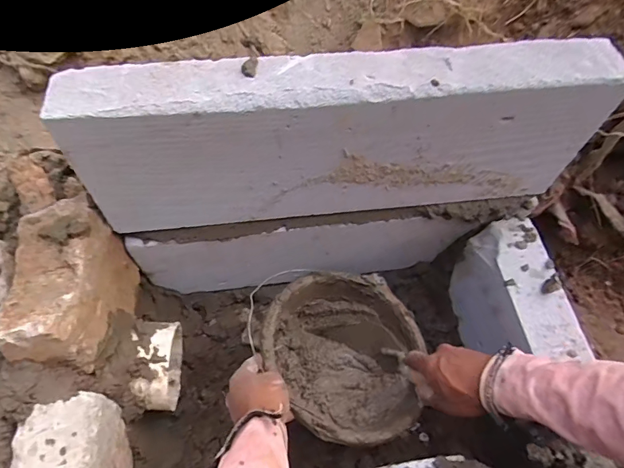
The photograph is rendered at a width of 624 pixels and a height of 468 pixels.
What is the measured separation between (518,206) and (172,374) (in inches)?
22.59

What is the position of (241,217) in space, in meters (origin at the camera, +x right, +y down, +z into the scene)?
(-0.095, -0.023, 0.557)

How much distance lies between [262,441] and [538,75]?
453 millimetres

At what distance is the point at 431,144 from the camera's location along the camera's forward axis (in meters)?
0.48

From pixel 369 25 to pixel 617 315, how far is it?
2.039 ft

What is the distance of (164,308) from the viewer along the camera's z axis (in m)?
0.69

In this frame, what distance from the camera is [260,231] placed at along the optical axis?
58.7 centimetres

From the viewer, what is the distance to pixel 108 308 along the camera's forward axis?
0.51m

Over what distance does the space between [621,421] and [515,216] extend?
0.35 meters

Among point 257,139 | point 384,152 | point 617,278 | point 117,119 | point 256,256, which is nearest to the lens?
point 117,119

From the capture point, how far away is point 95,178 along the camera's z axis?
1.486ft

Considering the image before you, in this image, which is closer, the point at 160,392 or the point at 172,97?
the point at 172,97

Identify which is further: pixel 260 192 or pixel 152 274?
pixel 152 274

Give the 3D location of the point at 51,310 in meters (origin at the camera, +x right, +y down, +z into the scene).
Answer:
(-0.272, 0.080, 0.426)

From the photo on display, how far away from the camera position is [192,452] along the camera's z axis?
0.63m

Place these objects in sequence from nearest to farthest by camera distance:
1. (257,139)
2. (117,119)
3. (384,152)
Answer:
1. (117,119)
2. (257,139)
3. (384,152)

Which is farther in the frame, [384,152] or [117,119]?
[384,152]

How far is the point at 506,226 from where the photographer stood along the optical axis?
618mm

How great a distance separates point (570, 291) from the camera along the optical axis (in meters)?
0.72

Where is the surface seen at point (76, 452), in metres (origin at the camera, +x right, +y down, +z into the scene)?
(-0.230, 0.213, 0.399)

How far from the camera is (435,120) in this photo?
0.45m

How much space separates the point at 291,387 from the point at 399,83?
41.7cm

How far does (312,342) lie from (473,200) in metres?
0.32
